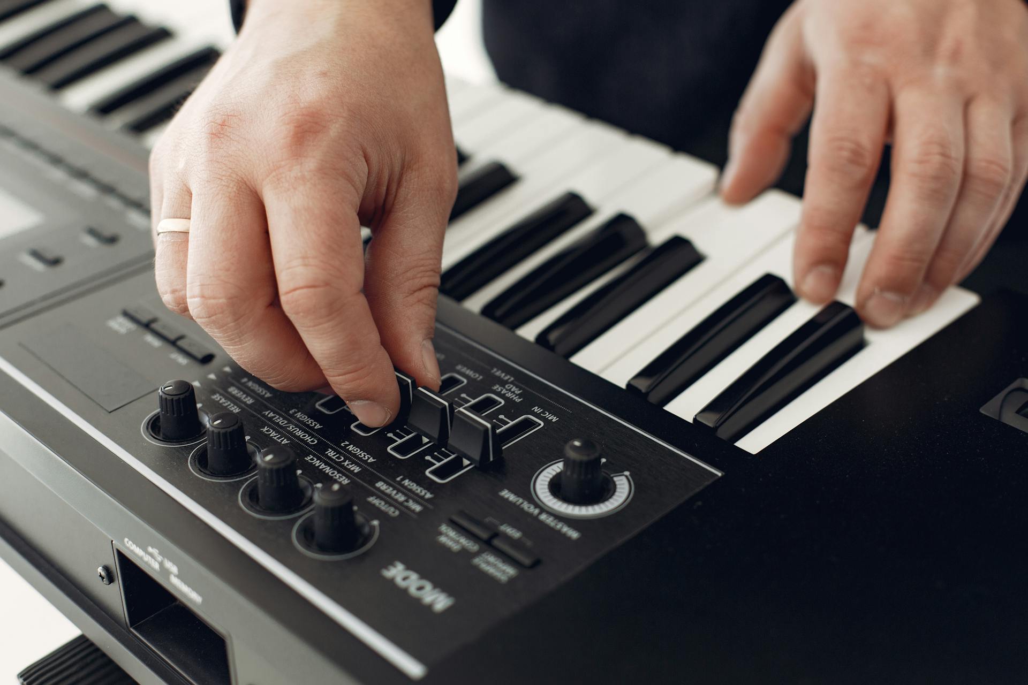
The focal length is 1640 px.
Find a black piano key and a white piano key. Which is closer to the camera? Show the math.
Black piano key: at (785, 372), depth ≈ 47.4 cm
White piano key: at (629, 200), depth ≈ 57.5 cm
Compare the depths: 47.4 < 57.5
Closer to the camera: black piano key
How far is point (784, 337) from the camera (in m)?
0.493
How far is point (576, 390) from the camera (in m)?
0.464
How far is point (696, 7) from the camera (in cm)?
74.4
